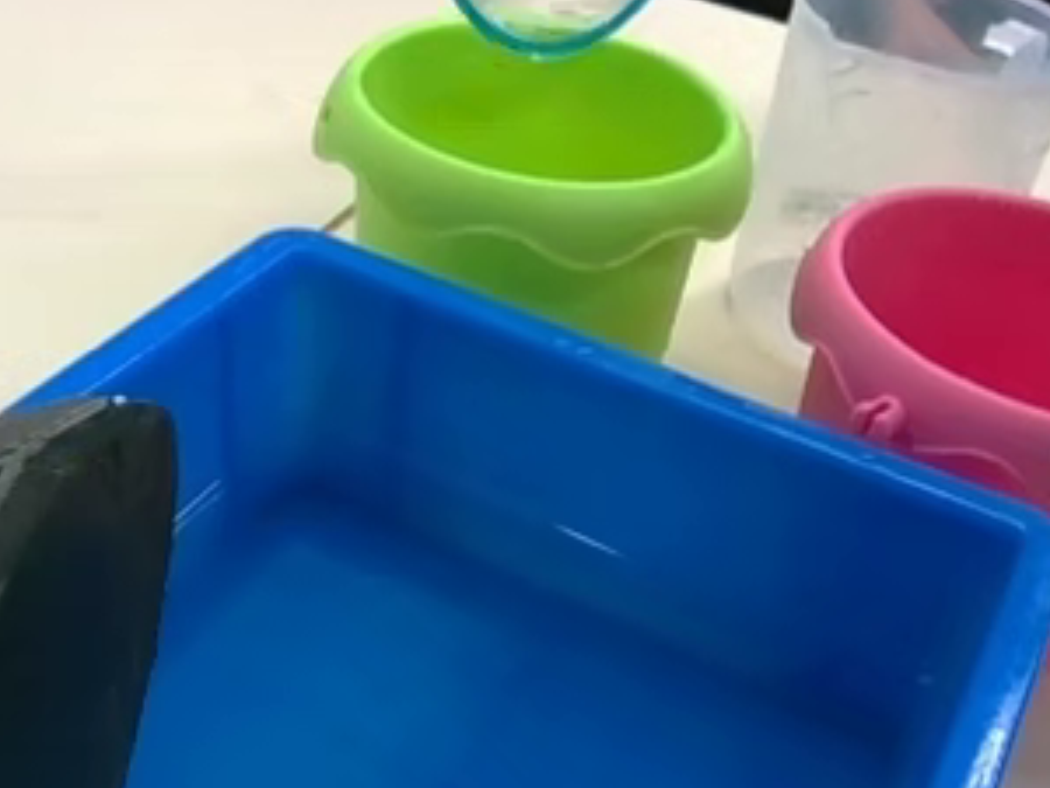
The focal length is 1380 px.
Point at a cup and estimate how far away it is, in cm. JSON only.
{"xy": [925, 78], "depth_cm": 40.9}
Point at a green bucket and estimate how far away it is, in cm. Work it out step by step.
Pixel: (561, 187)
Edges: (337, 80), (724, 235)
Span in pixels = sqrt((724 - 337)^2 + (235 - 80)^2) = 417 px
Physical span ≈ 10.9 cm
Depth = focal length * physical span / span in pixels = 1380 * 10.9 / 417 = 36.1 cm
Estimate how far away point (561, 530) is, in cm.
33.1
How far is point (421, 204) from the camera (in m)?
0.34
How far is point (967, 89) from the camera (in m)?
0.41
